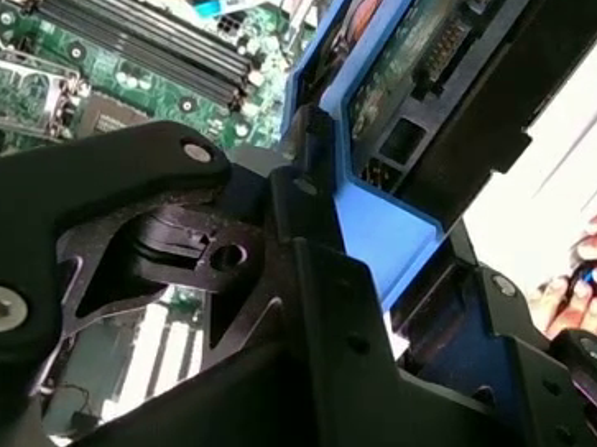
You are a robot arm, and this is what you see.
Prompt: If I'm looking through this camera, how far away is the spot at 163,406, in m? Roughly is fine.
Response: 0.07 m.

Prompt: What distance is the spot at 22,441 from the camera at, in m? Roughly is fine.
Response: 0.07 m.

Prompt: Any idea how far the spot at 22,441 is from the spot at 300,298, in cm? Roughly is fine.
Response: 4 cm.

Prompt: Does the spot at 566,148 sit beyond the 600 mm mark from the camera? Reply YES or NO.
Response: NO.

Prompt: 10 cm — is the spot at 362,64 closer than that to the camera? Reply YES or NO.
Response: NO.

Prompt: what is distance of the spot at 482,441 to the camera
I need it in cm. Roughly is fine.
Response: 9 cm.

